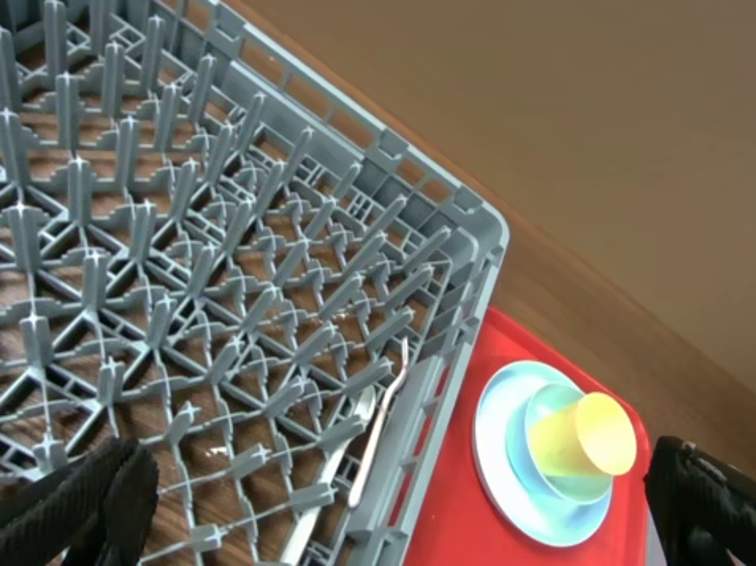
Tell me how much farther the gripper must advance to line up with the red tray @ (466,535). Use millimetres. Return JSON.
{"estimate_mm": 244}
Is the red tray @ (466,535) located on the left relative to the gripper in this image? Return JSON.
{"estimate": false}
